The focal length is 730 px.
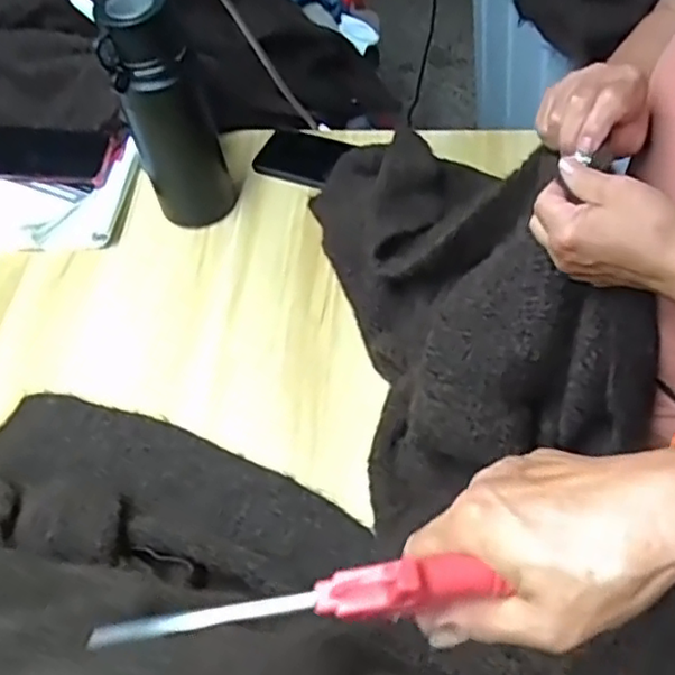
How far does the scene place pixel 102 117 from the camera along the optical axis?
86.3cm

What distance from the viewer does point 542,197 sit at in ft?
1.524

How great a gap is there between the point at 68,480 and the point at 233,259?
284mm

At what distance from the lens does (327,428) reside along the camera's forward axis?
0.663 metres

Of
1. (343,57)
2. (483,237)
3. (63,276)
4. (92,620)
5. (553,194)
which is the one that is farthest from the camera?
(343,57)

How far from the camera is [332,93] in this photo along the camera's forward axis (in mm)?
996

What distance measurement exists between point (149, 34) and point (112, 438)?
358 mm

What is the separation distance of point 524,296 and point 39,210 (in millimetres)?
570

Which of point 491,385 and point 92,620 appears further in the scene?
point 491,385

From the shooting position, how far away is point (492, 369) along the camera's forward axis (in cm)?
53.0

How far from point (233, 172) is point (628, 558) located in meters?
0.683

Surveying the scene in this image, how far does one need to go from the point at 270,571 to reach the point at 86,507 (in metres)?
0.148

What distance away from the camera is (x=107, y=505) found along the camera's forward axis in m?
0.579

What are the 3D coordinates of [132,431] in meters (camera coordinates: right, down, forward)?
(-0.182, 0.083, 0.671)

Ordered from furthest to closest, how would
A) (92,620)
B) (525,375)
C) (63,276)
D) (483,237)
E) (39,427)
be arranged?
(63,276), (39,427), (483,237), (525,375), (92,620)

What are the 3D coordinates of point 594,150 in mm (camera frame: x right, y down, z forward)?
(168, -122, 463)

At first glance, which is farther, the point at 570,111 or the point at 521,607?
the point at 570,111

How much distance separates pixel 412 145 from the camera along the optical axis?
2.486ft

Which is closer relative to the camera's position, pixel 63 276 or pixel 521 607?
pixel 521 607

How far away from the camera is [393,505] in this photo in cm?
58.8

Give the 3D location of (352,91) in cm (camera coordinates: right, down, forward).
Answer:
(2.2, -34.4, 101.3)

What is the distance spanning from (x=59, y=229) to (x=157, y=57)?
0.803ft

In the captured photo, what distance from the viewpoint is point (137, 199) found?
0.830 metres
